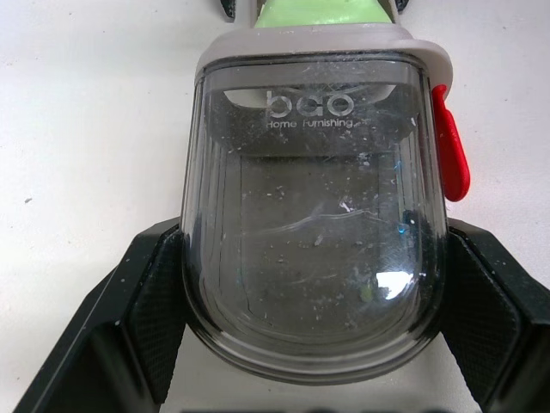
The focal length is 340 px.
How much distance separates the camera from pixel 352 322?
0.074 m

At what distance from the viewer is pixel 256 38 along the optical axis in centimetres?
8.7

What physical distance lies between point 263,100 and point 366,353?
0.210 feet

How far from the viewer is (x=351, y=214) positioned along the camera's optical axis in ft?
0.262

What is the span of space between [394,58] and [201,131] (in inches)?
2.04

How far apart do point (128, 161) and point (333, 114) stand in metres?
0.081

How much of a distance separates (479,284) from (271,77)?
0.067m

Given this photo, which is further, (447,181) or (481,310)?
(447,181)

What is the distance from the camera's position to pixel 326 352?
0.238 feet

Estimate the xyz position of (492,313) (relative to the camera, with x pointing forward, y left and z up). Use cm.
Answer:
(6.4, -4.1, -2.0)

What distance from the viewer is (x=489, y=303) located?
0.064m

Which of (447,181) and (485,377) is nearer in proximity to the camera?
(485,377)

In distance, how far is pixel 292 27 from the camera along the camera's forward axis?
0.087 m

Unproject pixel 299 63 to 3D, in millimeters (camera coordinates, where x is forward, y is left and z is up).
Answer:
(86, -6, 37)

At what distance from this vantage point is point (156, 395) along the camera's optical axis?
0.070 metres

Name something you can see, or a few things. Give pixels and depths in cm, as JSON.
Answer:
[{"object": "translucent smoky-grey plastic soap case", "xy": [313, 216], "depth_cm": 8.1}]

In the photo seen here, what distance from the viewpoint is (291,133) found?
85 mm
